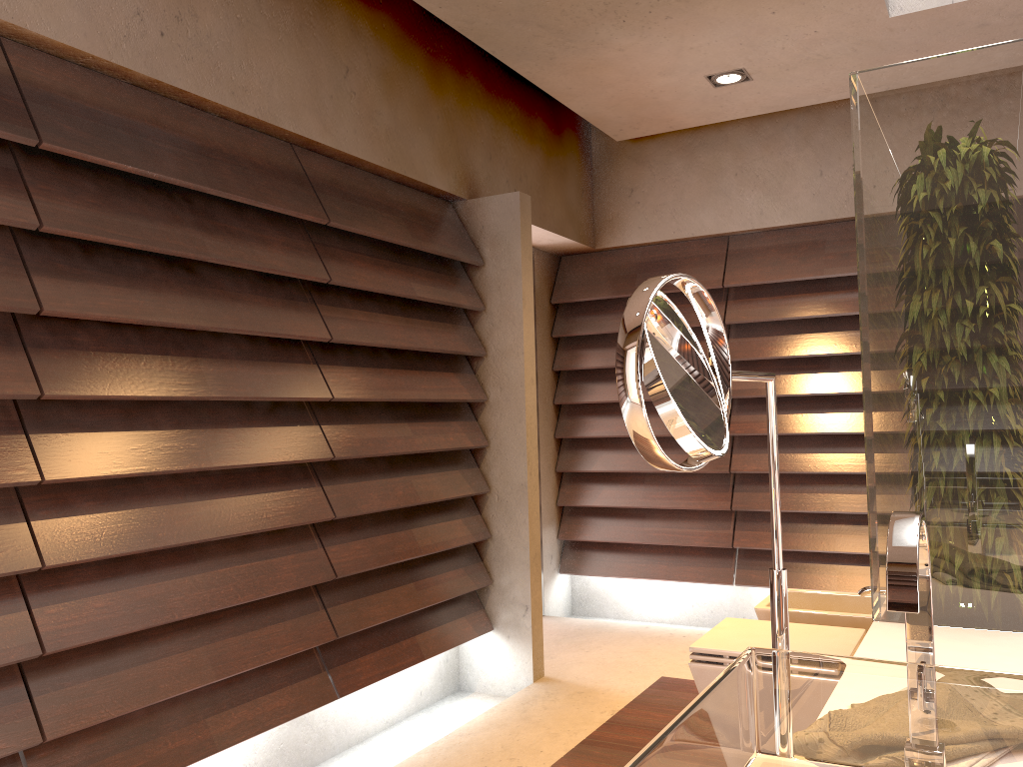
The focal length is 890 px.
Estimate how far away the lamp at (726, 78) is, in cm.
380.2
